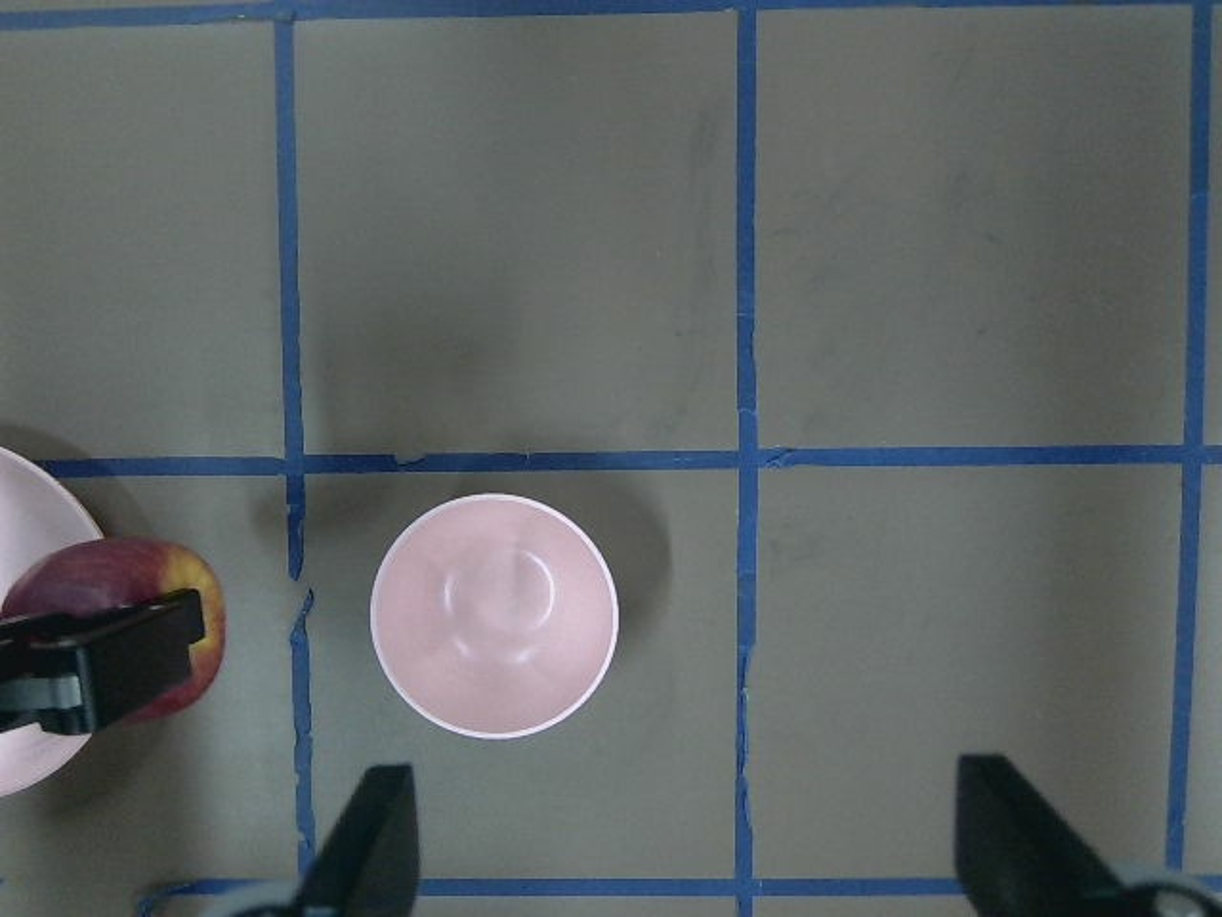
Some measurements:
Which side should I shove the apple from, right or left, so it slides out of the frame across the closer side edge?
right
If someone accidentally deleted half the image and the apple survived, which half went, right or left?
right
